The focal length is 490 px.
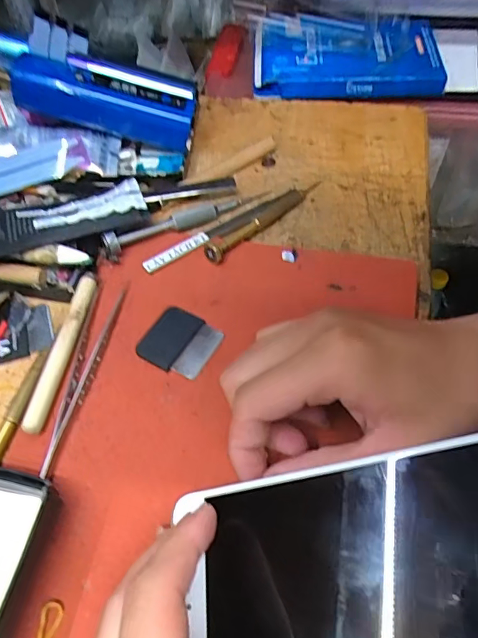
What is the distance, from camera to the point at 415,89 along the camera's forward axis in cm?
43.6

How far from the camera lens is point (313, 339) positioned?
21.3 cm

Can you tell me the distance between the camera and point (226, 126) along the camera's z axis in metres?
0.407

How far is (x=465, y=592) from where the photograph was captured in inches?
6.29

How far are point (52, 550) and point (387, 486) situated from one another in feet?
0.517

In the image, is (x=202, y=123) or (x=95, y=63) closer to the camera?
(x=95, y=63)

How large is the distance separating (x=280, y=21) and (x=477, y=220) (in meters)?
0.295

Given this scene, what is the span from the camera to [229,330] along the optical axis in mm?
289

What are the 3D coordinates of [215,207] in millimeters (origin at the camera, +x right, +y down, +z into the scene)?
(-17, -77, 346)

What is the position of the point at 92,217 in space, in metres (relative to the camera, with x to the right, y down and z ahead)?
(-0.094, -0.064, 0.312)

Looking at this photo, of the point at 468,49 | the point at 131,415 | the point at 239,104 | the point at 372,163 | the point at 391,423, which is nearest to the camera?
the point at 391,423

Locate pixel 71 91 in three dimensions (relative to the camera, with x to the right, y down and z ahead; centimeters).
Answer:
(-11.9, -15.9, 35.0)

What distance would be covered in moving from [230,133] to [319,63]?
0.366ft

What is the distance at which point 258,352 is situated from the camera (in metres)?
0.232

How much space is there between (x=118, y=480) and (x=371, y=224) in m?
0.235

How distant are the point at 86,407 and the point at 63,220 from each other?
122 millimetres

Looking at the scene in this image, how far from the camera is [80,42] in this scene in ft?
1.159

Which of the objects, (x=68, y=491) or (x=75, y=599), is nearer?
(x=75, y=599)

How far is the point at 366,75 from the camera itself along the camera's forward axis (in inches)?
17.06

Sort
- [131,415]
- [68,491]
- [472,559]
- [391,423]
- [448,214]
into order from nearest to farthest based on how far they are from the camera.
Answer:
[472,559] → [391,423] → [68,491] → [131,415] → [448,214]

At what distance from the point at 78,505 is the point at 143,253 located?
16.6cm

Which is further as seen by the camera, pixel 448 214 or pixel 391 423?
pixel 448 214

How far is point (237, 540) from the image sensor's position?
22.5 cm
